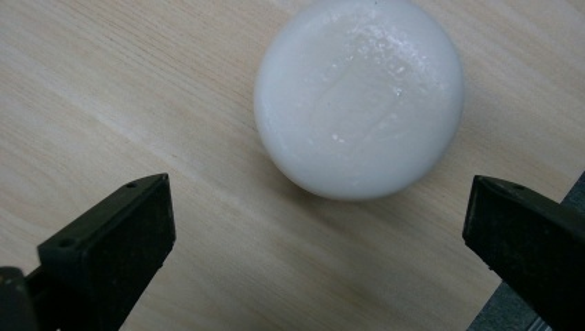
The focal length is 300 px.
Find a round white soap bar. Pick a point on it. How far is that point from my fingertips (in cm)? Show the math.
Where the fingertips would meet: at (315, 188), depth ~ 11.2 cm
Round white soap bar: at (358, 98), depth ~ 8.7 cm
Forward = object depth - fingertip depth = 8.7 - 11.2 = -2.5 cm
Right of the fingertips ~ 1.0 cm
Down from the fingertips ~ -2.8 cm
Distance = sqrt(forward**2 + right**2 + down**2) = sqrt((-2.5)**2 + 1.0**2 + (-2.8)**2) = 3.9 cm
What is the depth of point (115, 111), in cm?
13.8
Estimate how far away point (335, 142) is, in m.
0.089
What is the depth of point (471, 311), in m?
0.127
